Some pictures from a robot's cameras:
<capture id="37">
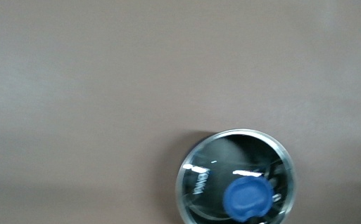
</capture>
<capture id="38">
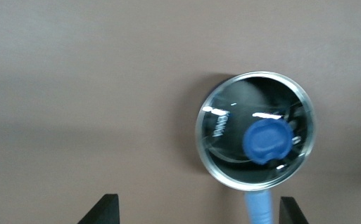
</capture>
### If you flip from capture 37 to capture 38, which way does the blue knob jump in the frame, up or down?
up

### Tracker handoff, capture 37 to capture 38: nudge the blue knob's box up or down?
up

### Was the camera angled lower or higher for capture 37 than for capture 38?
higher

